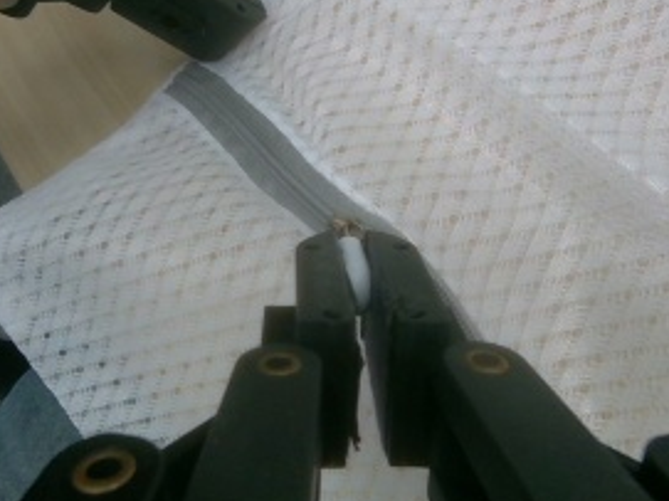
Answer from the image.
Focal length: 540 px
How much distance lies between pixel x=492, y=198 and the zipper at x=250, y=139, point to point? A rough figure will do. Reply in plain English.
The direct distance between pixel x=492, y=198 and the zipper at x=250, y=139 works out to 7 cm.
How much distance lies between pixel x=492, y=154 and pixel x=238, y=109, point to point? A rough figure will do. Reply in plain English.
The direct distance between pixel x=492, y=154 and pixel x=238, y=109 works out to 8 cm.
How much distance lies between pixel x=211, y=277 and pixel x=398, y=341, point to point? A rough figure will do. Reply in plain English.
The direct distance between pixel x=211, y=277 and pixel x=398, y=341 works out to 9 cm.
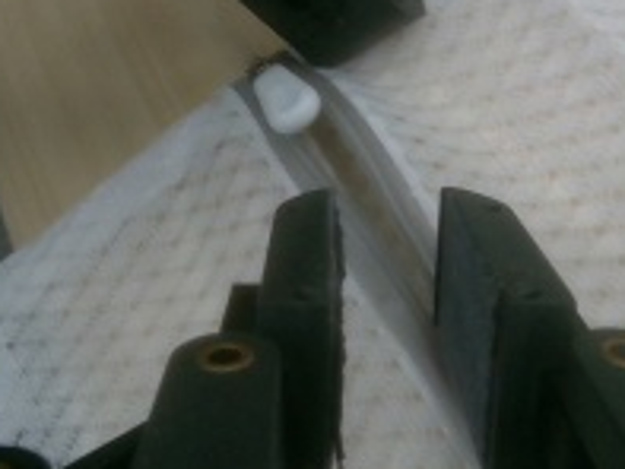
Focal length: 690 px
How much distance lies between pixel x=118, y=207 and the zipper tape at x=369, y=179, point to point? A rough figure will do. Reply in plain English.
The direct distance between pixel x=118, y=207 and the zipper tape at x=369, y=179 works out to 6 cm.
How much distance lies between pixel x=337, y=7 and pixel x=467, y=68, point to point? A rough figure will do. Reply in plain English.
The direct distance between pixel x=337, y=7 and pixel x=467, y=68 works out to 3 cm.
How much distance lies between pixel x=575, y=96 and pixel x=55, y=280, point to point? A rough figure will do. Reply in plain English.
The direct distance between pixel x=575, y=96 and pixel x=55, y=280 works out to 12 cm.
